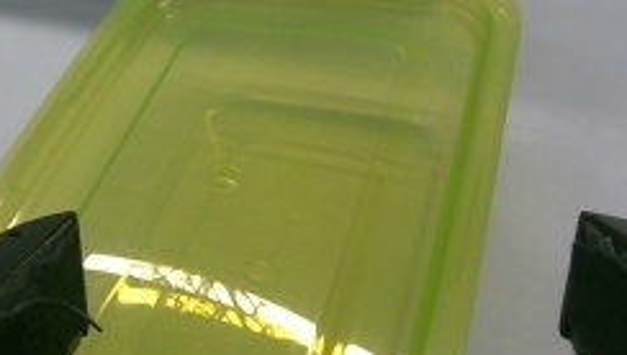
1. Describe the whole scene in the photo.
A translucent yellow-green plastic item with rounded corners rests on a pale grey surface. Bright light reflects off its shiny plastic near the bottom of the view. Two dark gripper fingers show at the left and right edges.
2. Depth to the surface at (332, 140), please.
7.5 inches
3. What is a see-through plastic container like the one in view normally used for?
It is normally used for storing or holding things such as food or small items.
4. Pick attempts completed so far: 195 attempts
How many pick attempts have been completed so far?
So far, 195 pick attempts have been completed.
5. Is the surface at (158, 330) further back in the scene than the surface at (304, 153)?
no
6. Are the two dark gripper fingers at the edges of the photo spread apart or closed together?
Spread apart
7. From the camera, how far is the tray at (271, 232)?
6.8 inches
